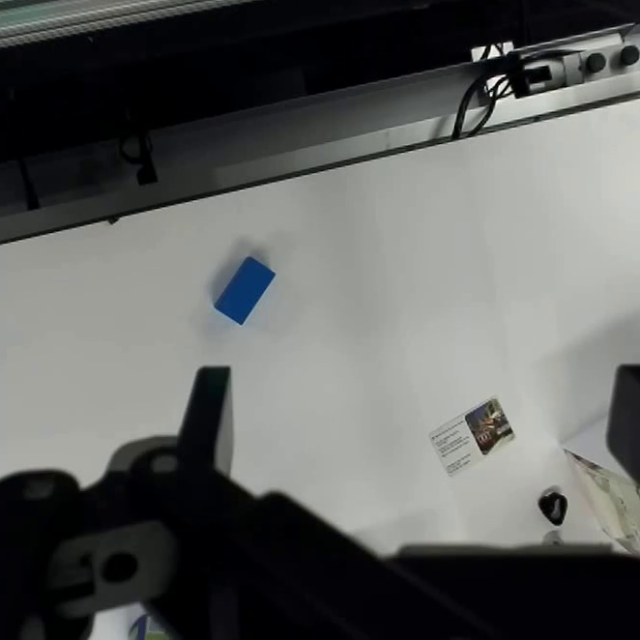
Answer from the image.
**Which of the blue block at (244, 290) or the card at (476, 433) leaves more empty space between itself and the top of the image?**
the card

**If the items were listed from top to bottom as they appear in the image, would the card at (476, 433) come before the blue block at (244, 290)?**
no

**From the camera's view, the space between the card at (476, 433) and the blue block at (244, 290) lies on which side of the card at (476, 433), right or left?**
left

